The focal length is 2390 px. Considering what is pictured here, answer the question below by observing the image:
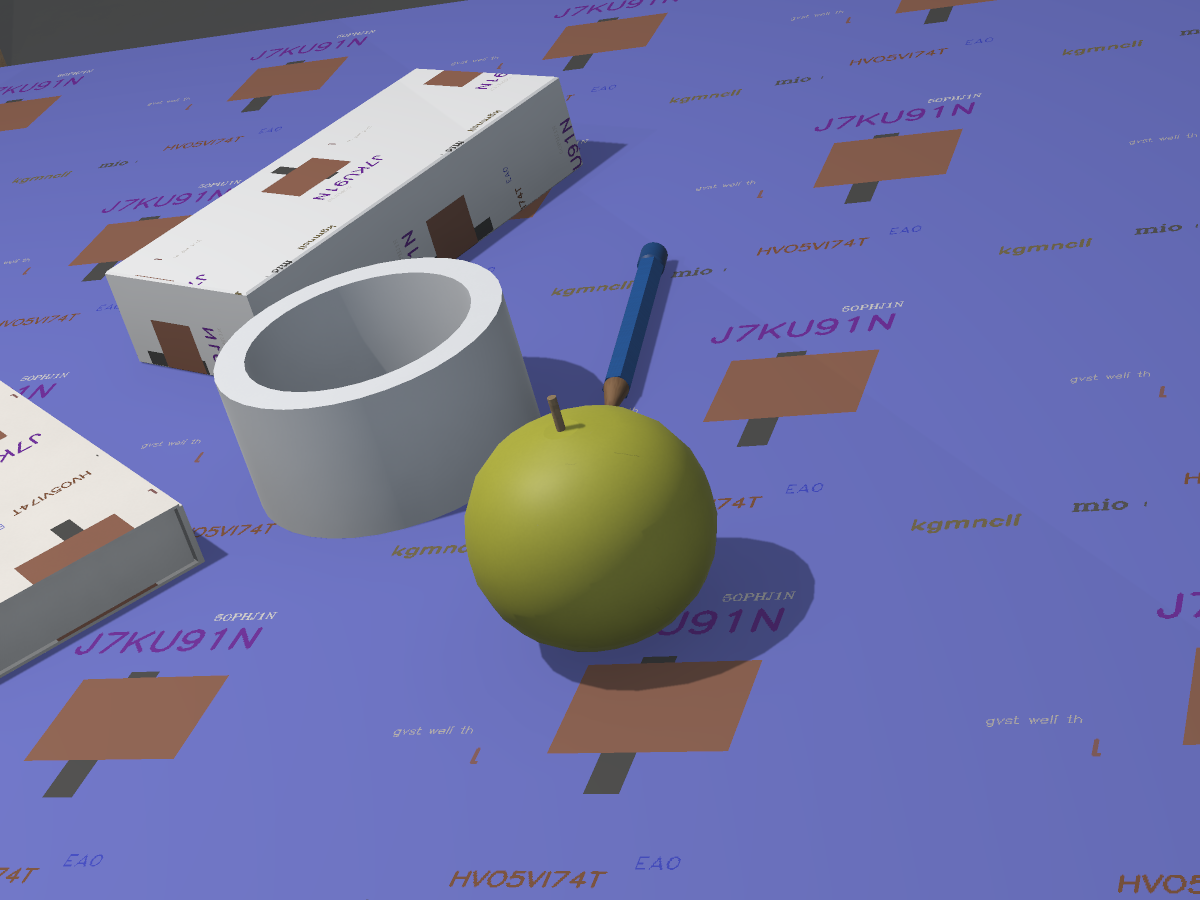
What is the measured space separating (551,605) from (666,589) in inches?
1.22

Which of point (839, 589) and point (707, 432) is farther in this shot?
point (707, 432)

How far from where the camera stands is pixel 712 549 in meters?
0.65

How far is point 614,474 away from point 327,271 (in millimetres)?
268

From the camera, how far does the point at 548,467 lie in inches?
24.84

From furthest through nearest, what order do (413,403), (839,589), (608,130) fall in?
(608,130) > (413,403) > (839,589)

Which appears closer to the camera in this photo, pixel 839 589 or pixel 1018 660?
pixel 1018 660

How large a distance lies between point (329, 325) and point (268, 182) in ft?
0.46

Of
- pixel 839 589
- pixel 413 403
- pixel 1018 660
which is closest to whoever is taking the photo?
pixel 1018 660

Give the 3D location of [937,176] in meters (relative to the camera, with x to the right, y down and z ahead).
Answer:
(0.123, -0.100, 0.870)

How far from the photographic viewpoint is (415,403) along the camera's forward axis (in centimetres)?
73.1

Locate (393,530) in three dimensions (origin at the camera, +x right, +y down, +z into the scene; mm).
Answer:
(-65, 25, 749)

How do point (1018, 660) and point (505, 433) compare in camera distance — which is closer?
point (1018, 660)

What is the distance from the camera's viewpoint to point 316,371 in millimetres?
808

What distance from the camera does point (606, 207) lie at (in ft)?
3.02

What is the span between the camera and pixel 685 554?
0.64 metres

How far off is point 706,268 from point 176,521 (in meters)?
0.22

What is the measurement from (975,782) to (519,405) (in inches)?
9.52

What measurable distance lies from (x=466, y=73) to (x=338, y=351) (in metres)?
0.20

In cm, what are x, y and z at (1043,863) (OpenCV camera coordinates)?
(10.1, 9.4, 54.4)

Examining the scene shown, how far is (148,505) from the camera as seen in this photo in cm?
75.6

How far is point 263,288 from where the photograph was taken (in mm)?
843

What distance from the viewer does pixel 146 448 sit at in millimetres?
843
